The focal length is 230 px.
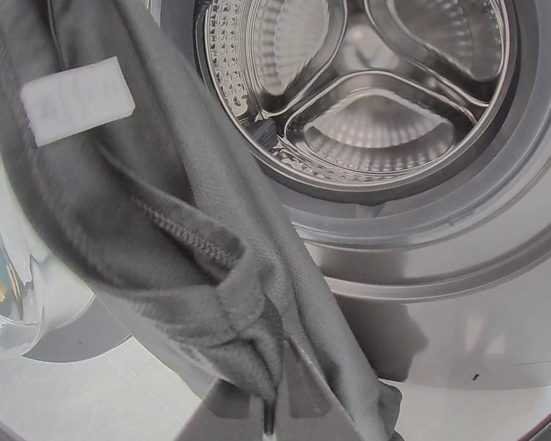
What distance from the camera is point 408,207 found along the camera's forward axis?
169 millimetres

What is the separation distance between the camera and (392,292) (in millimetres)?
206

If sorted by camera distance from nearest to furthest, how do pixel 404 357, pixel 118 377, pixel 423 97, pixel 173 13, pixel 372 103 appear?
pixel 173 13 < pixel 404 357 < pixel 423 97 < pixel 372 103 < pixel 118 377

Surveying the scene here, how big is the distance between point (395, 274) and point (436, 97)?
1.076ft

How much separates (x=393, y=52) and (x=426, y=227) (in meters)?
0.330

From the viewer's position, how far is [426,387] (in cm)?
28.1

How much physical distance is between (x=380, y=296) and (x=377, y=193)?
105 millimetres

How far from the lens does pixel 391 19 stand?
0.875 feet

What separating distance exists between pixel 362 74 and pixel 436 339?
0.417 meters

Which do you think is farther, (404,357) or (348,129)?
(348,129)

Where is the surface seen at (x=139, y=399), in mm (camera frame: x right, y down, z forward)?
(-335, 458, 428)

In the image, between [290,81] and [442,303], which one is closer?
[442,303]

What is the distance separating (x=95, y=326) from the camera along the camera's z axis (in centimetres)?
24.6

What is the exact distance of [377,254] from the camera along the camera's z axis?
0.639 feet

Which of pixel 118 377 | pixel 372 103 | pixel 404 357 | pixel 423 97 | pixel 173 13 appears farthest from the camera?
pixel 118 377

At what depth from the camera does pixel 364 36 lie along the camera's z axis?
0.302 meters

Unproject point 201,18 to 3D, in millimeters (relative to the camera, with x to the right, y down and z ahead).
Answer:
(-81, -228, 193)

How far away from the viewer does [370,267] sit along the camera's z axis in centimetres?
20.8

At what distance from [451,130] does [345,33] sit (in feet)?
0.837

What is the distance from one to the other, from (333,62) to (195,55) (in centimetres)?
25.9

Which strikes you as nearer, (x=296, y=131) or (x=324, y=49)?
(x=324, y=49)

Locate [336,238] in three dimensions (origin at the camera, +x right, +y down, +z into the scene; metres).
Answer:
(0.056, 0.017, 0.205)

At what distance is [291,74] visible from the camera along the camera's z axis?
0.414 meters
